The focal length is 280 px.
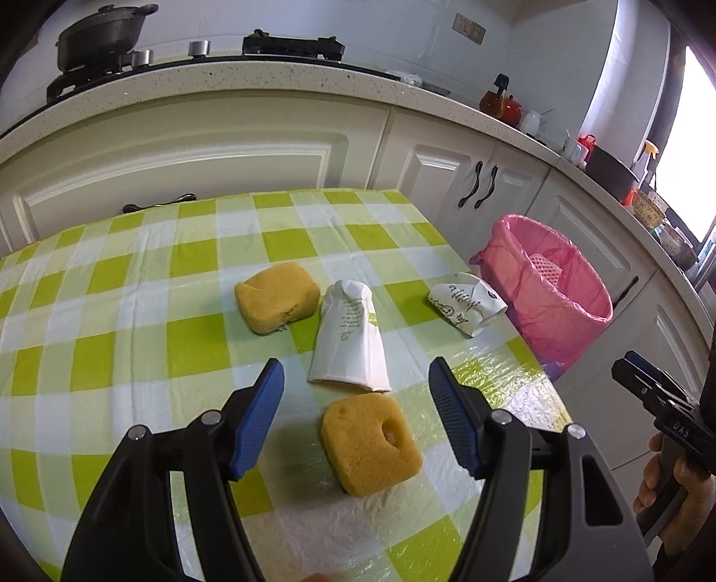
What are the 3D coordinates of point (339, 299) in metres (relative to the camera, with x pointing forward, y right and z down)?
(0.228, -0.014, 0.004)

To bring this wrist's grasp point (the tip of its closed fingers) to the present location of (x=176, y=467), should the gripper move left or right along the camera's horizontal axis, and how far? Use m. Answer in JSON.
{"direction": "left", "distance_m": 0.055}

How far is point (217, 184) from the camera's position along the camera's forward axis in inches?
14.24

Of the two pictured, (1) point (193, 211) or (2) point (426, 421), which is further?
(1) point (193, 211)

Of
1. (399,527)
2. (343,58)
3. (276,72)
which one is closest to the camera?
(399,527)

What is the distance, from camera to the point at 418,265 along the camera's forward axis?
34.5 centimetres

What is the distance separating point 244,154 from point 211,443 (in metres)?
0.397

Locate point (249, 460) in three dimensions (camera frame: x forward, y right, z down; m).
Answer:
(0.070, -0.033, 0.051)

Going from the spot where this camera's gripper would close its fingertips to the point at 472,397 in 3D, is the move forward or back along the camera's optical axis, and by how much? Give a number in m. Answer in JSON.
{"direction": "back", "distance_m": 0.043}

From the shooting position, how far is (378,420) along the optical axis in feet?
0.557

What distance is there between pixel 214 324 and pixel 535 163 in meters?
0.828

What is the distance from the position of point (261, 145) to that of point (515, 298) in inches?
16.27

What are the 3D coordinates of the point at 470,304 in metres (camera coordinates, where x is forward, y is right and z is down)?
(0.263, 0.115, 0.009)

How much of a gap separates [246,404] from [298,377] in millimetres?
128

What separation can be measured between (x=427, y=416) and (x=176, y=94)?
442 mm

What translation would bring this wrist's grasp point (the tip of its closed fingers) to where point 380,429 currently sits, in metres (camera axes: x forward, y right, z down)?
(0.035, 0.016, 0.053)

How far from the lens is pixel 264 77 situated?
0.816ft

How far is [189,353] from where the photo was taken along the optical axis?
7.72 inches

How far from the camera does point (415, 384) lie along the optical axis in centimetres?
22.8

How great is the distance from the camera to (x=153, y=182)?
304mm

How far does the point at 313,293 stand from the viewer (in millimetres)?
233

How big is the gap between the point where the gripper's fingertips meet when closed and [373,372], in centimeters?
6.4

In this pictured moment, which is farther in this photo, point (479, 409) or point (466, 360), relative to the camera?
point (466, 360)

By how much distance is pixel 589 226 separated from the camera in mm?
560

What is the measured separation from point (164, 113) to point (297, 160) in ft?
0.732

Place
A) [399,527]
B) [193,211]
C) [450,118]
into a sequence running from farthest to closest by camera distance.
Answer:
[450,118] → [193,211] → [399,527]
